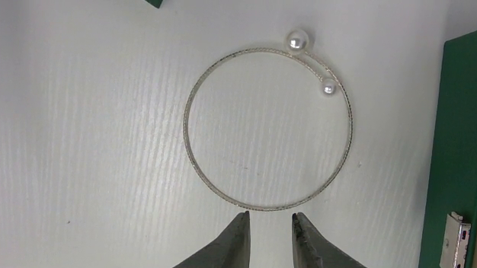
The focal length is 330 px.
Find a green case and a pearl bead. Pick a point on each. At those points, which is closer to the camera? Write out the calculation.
Green case: at (475, 51), depth ≈ 16.7 cm
Pearl bead: at (298, 43), depth ≈ 19.8 cm
Comparison: 16.7 < 19.8
Closer to the camera: green case
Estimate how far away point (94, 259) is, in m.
0.247
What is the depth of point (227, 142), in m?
0.223
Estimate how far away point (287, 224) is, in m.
0.236
